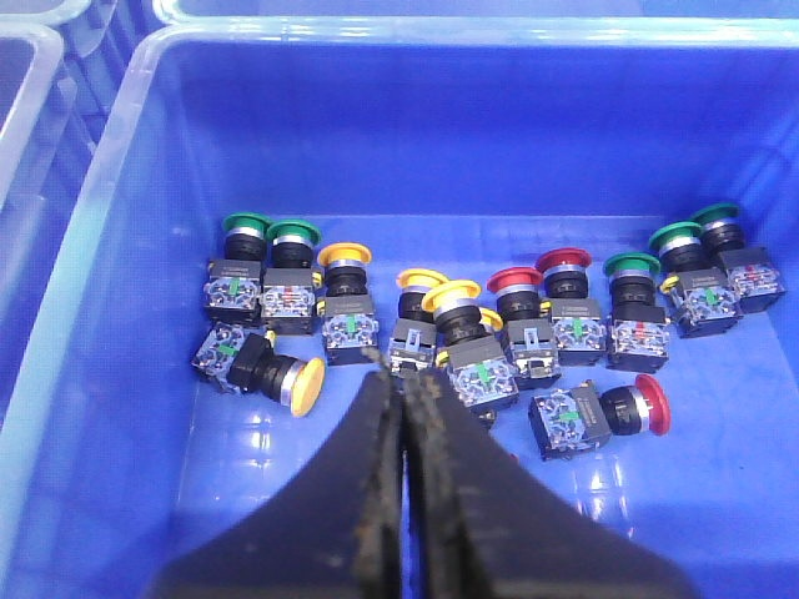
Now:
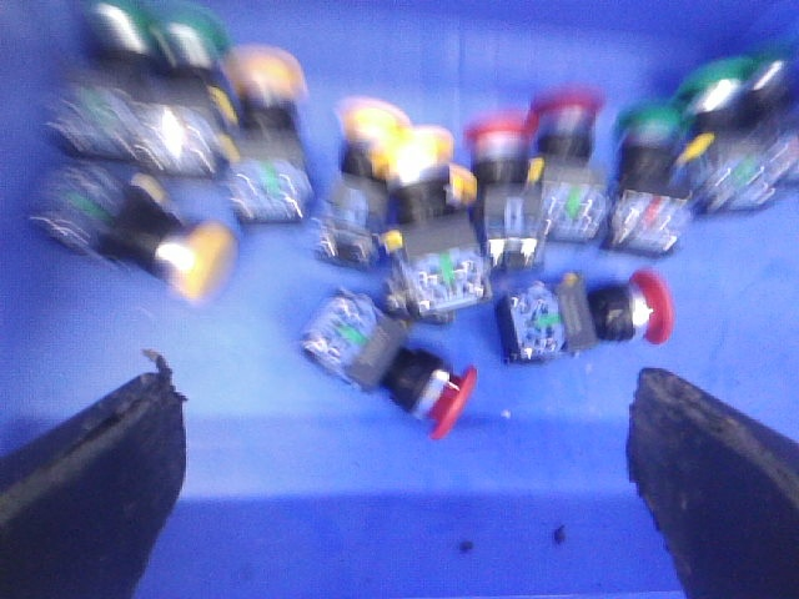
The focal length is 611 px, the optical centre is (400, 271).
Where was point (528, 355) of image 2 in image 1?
[558, 446]
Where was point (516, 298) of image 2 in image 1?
[542, 402]
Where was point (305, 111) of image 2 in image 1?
[373, 283]
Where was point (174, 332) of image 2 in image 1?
[285, 446]
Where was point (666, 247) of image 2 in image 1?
[654, 359]
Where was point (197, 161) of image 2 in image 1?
[302, 320]
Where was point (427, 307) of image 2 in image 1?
[471, 403]
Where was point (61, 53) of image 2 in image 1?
[213, 257]
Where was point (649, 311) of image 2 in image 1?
[649, 407]
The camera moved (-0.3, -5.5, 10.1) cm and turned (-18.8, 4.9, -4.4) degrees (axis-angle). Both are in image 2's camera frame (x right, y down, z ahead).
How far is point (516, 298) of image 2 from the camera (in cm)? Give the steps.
Match in image 1: (542, 402)
Lens distortion: small
Corrected for the turn = (542, 402) rotated by (18.8, -4.9, 4.4) degrees = (483, 207)
Parallax in y = 207 - 298 = -91 px
Pixels from centre = 207 - 271 = -64 px
Depth = (focal length * move down - pixels from centre * move ahead) / parallax = (611 * (-5.5) - (-64) * 10.1) / (-91) = (-3360.5 - (-646.4)) / (-91) = -2714.1 / (-91) = 29.8 cm
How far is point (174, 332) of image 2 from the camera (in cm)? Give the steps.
Match in image 1: (285, 446)
Lens distortion: small
Corrected for the turn = (285, 446) rotated by (18.8, -4.9, 4.4) degrees = (229, 231)
Parallax in y = 231 - 332 = -101 px
Pixels from centre = 231 - 271 = -40 px
Depth = (focal length * move down - pixels from centre * move ahead) / parallax = (611 * (-5.5) - (-40) * 10.1) / (-101) = (-3360.5 - (-404)) / (-101) = -2956.5 / (-101) = 29.3 cm
